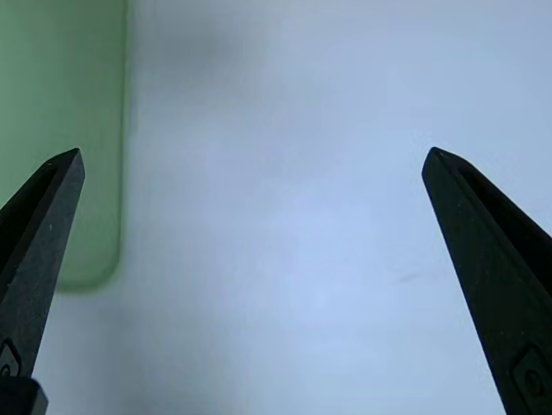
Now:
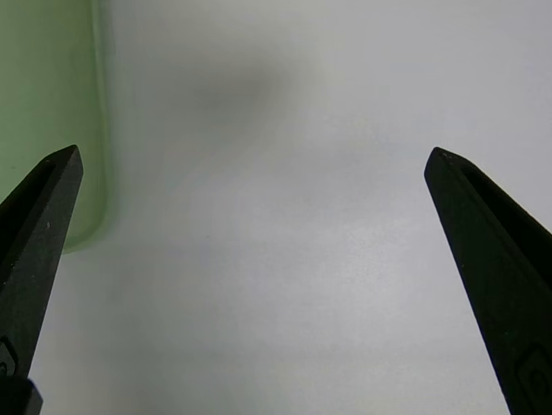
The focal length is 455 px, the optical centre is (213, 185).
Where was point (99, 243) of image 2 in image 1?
[107, 286]
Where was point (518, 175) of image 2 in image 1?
[445, 259]
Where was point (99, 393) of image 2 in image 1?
[95, 409]
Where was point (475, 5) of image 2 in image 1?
[423, 124]
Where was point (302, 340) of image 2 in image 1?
[266, 376]
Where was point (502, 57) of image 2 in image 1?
hidden
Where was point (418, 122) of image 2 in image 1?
[372, 210]
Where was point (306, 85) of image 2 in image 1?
[288, 174]
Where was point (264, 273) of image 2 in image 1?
[241, 320]
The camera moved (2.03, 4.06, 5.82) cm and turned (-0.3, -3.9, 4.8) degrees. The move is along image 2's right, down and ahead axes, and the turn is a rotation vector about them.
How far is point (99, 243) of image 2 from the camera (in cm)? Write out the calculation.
Same point in image 1: (107, 286)
Lens distortion: small
Corrected for the turn = (107, 286) rotated by (0.3, 3.9, -4.8) degrees = (148, 289)
Shift in x = 148 - 99 = 49 px
Pixels from centre = 148 - 213 = -65 px
Depth = (focal length * move right - pixels from centre * move ahead) / shift = (455 * 2.03 - (-65) * 5.82) / 49 = (923.65 - (-378.3)) / 49 = 1301.95 / 49 = 26.6 cm
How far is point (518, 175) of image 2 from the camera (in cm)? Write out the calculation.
Same point in image 1: (445, 259)
Lens distortion: small
Corrected for the turn = (445, 259) rotated by (0.3, 3.9, -4.8) degrees = (491, 238)
Shift in y = 238 - 175 = 63 px
Pixels from centre = 238 - 185 = 53 px
Depth = (focal length * move down - pixels from centre * move ahead) / shift = (455 * 4.06 - 53 * 5.82) / 63 = (1847.3 - 308.46) / 63 = 1538.84 / 63 = 24.4 cm
